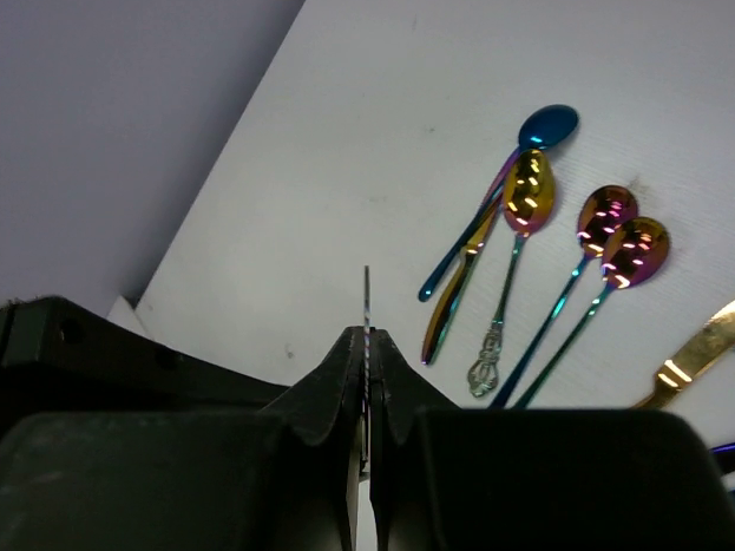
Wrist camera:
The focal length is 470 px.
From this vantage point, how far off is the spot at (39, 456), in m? About 0.03 metres
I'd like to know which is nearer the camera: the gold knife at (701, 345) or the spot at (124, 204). The gold knife at (701, 345)
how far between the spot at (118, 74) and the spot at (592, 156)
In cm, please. About 53 centimetres
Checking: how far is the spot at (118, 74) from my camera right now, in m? About 0.54 metres
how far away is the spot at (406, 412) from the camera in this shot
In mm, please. About 79 millimetres
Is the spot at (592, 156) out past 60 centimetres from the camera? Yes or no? No
